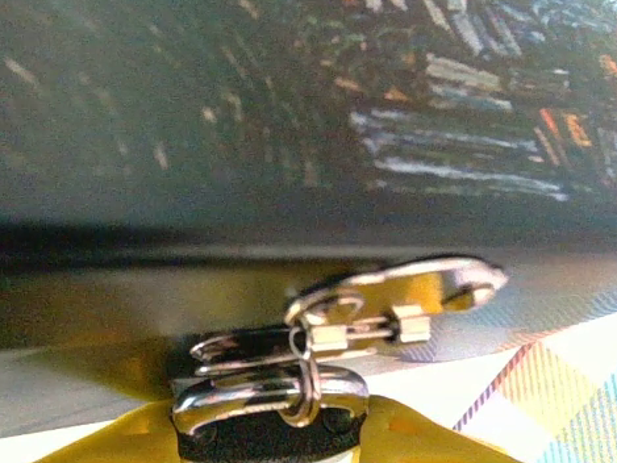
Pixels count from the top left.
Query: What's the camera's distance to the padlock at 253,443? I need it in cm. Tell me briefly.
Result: It's roughly 8.1 cm from the lens.
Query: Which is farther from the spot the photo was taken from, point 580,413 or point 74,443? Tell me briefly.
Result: Point 580,413 lies farther out.
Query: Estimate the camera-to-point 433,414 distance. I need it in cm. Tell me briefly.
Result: Maybe 61.9 cm.
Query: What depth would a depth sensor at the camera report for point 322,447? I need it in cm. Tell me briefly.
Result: 8.3 cm.
